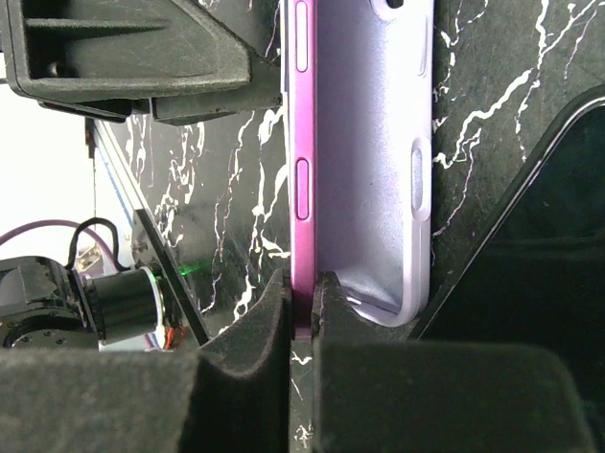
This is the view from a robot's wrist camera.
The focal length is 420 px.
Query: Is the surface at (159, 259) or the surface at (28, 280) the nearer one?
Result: surface at (28, 280)
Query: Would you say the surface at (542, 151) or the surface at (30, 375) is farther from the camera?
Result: surface at (542, 151)
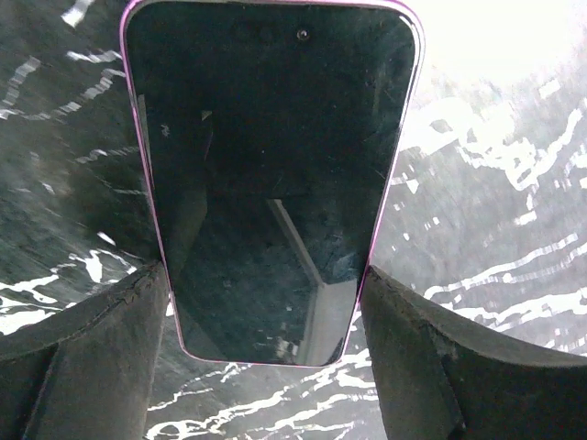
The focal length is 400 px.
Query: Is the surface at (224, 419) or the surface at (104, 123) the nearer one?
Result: surface at (104, 123)
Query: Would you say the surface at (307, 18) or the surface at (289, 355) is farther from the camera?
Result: surface at (289, 355)
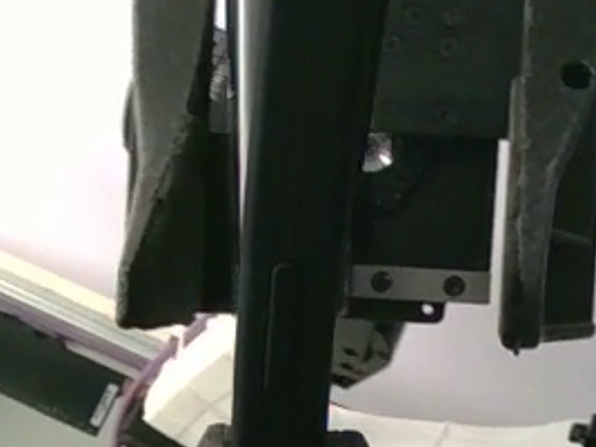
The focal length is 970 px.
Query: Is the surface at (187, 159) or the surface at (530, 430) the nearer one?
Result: surface at (187, 159)
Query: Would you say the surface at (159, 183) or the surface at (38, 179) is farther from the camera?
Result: surface at (38, 179)
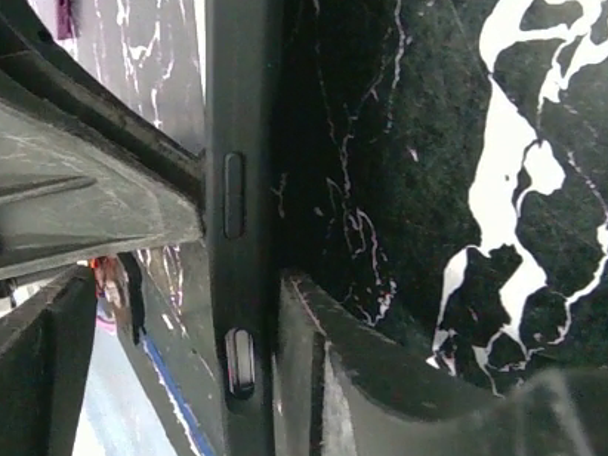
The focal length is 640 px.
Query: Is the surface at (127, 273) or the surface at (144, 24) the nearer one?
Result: surface at (144, 24)
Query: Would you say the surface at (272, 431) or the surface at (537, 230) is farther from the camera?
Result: surface at (272, 431)
